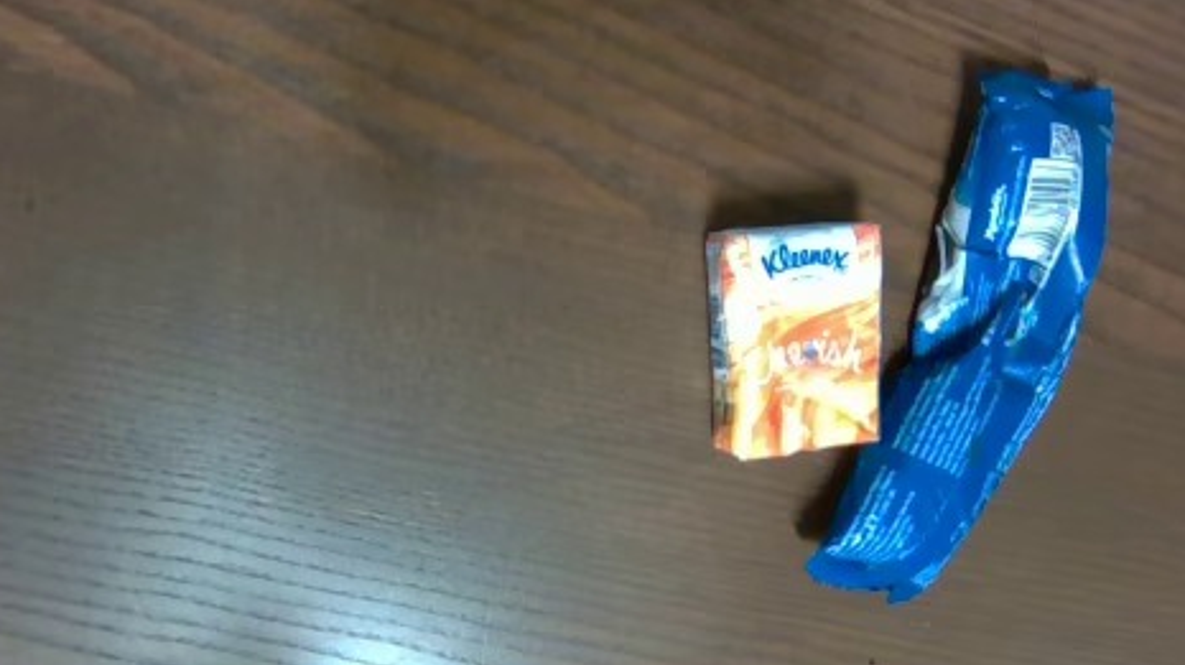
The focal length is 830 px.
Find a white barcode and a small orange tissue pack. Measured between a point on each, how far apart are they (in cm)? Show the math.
White barcode: pixel (1048, 210), depth ≈ 27.2 cm
Small orange tissue pack: pixel (793, 276), depth ≈ 26.1 cm
Offset across the image ≈ 9.2 cm
Depth offset = 27.2 - 26.1 = 1.1 cm
Distance = sqrt(offset across the image^2 + depth offset^2) = sqrt(9.2^2 + 1.1^2) = 9.3 cm
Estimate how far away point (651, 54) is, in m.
0.265
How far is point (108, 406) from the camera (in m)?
0.256
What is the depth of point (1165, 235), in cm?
31.9
